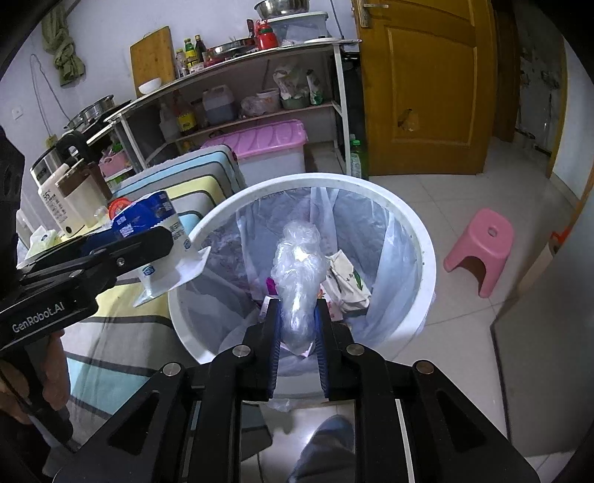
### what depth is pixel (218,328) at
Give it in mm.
209

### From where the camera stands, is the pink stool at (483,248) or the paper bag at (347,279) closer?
paper bag

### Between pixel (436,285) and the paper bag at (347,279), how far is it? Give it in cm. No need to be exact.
60

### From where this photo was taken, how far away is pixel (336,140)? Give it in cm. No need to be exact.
129

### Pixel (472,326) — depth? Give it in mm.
547

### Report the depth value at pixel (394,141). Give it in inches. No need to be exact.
39

